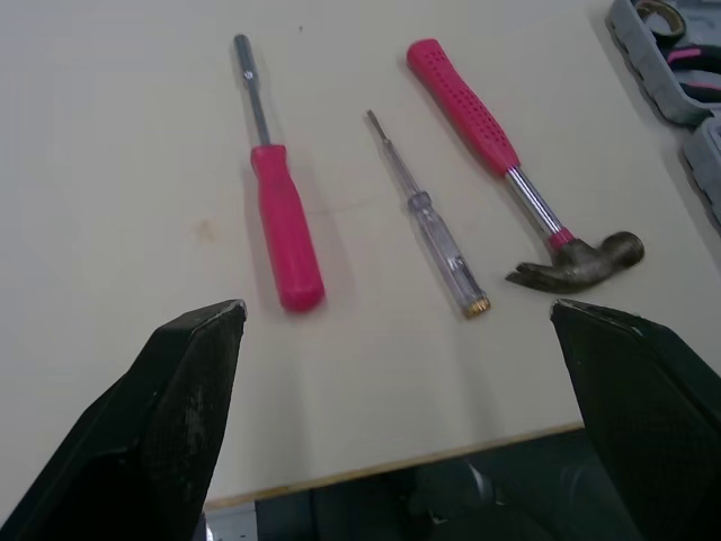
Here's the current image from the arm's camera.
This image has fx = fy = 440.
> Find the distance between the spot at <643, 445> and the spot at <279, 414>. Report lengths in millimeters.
152
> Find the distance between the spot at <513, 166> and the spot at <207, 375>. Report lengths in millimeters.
217
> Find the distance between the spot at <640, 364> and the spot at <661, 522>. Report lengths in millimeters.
23
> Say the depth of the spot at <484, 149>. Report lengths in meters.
0.250
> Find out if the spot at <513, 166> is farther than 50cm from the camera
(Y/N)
N
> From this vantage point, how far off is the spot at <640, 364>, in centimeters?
7.2
